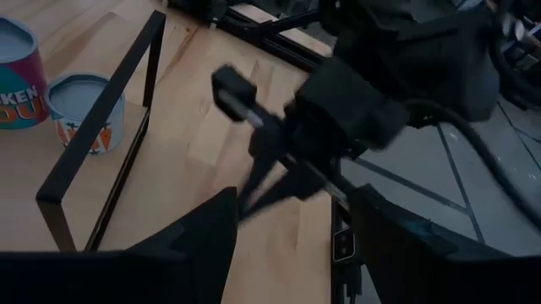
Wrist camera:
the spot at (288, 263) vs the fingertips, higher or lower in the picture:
lower
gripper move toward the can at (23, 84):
23.8cm left, 3.2cm up and 15.6cm forward
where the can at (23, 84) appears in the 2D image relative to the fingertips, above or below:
above
